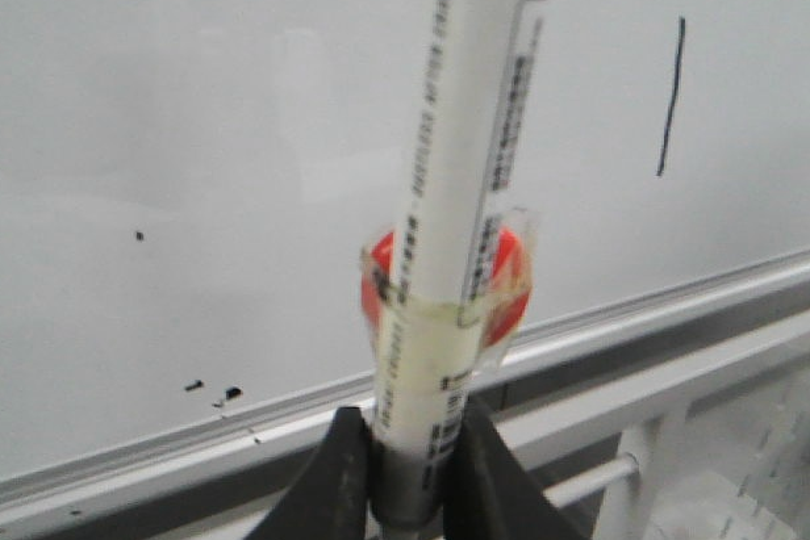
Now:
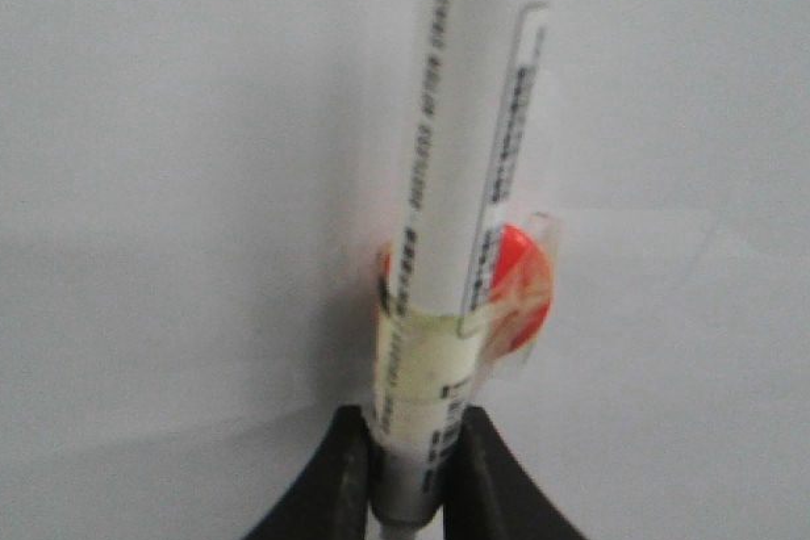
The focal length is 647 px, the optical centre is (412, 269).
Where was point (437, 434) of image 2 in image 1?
moved
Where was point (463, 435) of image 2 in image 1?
on the gripper
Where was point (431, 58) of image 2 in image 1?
moved
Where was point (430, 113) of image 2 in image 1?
moved
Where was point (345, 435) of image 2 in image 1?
on the gripper
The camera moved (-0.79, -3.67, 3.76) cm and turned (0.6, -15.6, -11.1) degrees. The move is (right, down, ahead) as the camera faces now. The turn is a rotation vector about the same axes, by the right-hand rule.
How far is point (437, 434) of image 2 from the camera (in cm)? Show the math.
Same point in image 1: it moved, so can't triangulate
Estimated depth: about 10.1 cm
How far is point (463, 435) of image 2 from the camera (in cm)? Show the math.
Same point in image 1: it moves with the camera, so can't triangulate
Estimated depth: about 10.1 cm
